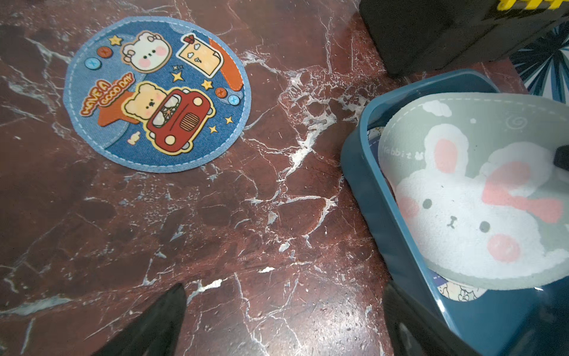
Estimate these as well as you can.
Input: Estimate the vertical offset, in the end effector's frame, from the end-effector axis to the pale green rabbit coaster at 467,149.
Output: Up: 2.3 centimeters.
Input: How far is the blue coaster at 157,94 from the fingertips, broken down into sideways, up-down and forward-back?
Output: Left: 13.7 centimeters, up: 6.5 centimeters, forward: 16.9 centimeters.
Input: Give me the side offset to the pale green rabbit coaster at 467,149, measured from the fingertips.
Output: Right: 18.0 centimeters.
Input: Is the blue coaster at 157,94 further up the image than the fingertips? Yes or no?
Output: Yes.
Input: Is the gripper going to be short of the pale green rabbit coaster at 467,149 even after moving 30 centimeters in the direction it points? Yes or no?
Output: No.
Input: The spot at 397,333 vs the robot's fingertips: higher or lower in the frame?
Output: Lower.
